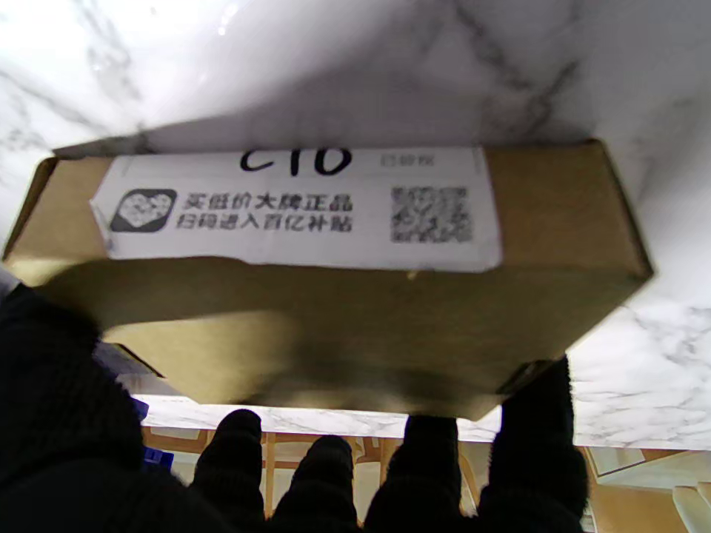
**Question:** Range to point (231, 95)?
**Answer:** Approximately 7.4 centimeters.

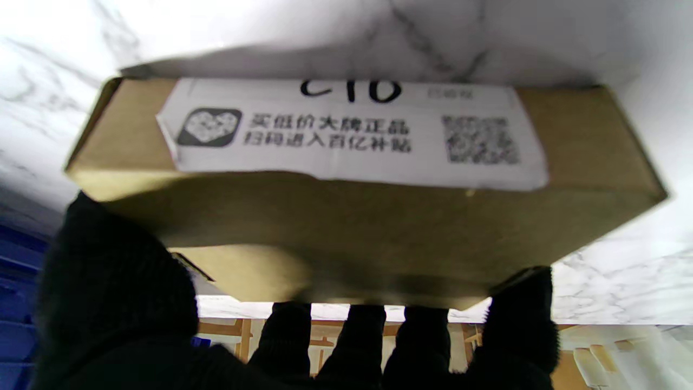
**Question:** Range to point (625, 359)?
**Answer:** Approximately 63.8 centimeters.

